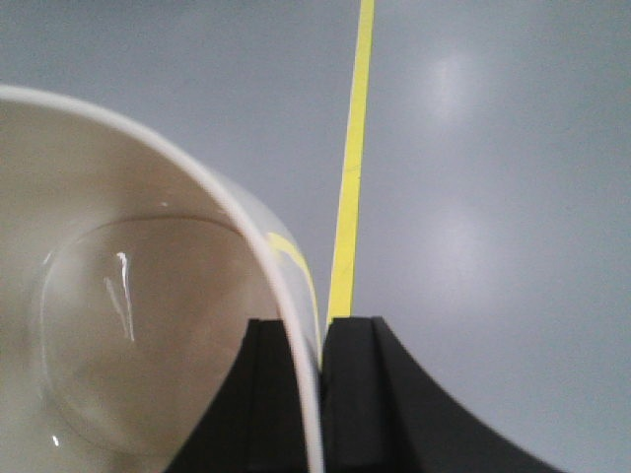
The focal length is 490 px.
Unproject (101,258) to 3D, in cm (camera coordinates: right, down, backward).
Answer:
(-8.5, 1.5, -19.4)

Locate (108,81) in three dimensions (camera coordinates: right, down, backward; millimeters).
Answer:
(-764, -510, -1806)

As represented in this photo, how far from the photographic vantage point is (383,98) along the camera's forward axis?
64.99 inches

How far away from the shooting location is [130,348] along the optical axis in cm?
20.0

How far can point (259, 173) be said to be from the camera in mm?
1469

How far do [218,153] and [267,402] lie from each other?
4.912ft

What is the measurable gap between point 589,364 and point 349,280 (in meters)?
0.56

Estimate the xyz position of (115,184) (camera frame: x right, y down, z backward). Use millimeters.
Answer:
(-70, -12, -170)

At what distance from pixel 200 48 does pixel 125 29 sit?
379 mm

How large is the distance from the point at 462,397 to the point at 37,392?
0.92 meters

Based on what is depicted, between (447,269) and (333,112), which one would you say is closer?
(447,269)

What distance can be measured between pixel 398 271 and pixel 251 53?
108.4 cm

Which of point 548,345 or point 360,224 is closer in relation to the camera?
point 548,345

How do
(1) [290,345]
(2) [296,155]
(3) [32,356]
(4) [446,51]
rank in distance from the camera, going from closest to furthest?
1. (1) [290,345]
2. (3) [32,356]
3. (2) [296,155]
4. (4) [446,51]

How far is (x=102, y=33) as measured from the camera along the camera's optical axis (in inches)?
79.23

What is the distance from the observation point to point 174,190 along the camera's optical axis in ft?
0.58

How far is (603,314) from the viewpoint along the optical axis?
44.69 inches

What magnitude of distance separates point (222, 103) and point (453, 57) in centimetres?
84.0

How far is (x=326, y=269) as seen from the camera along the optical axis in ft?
4.10

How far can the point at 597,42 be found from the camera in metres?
1.77

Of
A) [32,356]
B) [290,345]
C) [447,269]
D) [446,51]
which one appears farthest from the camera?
[446,51]

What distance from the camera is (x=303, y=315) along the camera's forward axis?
4.08 inches

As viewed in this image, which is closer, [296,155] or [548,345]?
[548,345]
